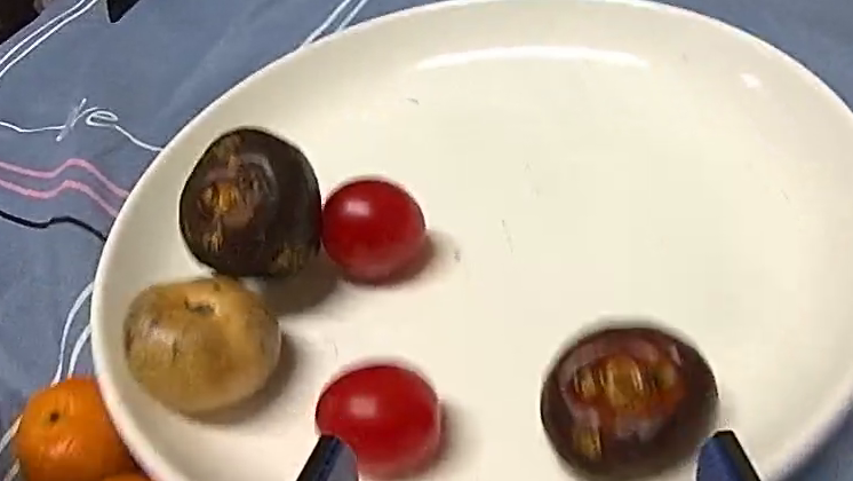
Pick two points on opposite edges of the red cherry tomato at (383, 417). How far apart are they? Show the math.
Actual size ≈ 3.0 cm
Edges: (340, 375), (429, 462)
Apparent size = sqrt((429 - 340)^2 + (462 - 375)^2) = 124 px
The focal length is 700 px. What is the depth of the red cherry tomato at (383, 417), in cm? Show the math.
Distance = focal length * actual size / apparent size = 700 * 3.0 / 124 = 16.9 cm
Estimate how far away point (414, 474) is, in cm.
17.2
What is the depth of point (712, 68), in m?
0.26
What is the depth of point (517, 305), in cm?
21.1
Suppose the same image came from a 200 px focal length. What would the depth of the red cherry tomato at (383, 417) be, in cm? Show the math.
Distance = focal length * actual size / apparent size = 200 * 3.0 / 124 = 4.8 cm
